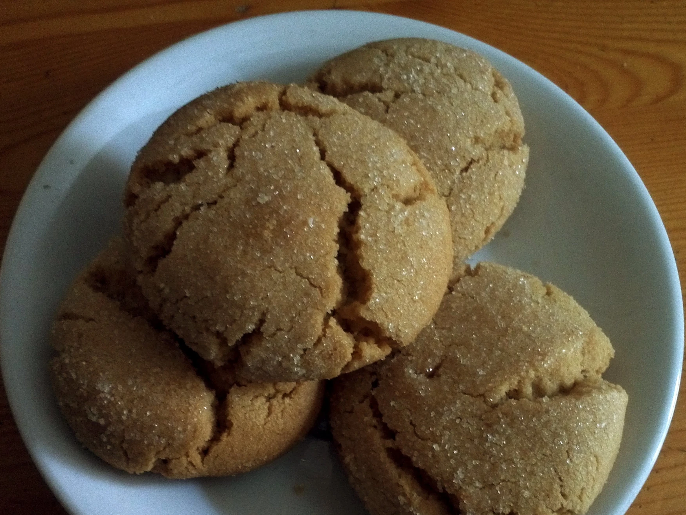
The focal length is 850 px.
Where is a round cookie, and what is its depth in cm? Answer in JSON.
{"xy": [286, 233], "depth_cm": 19.9}
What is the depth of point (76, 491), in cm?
21.1
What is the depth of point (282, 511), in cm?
23.1
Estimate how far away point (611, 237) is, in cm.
26.0
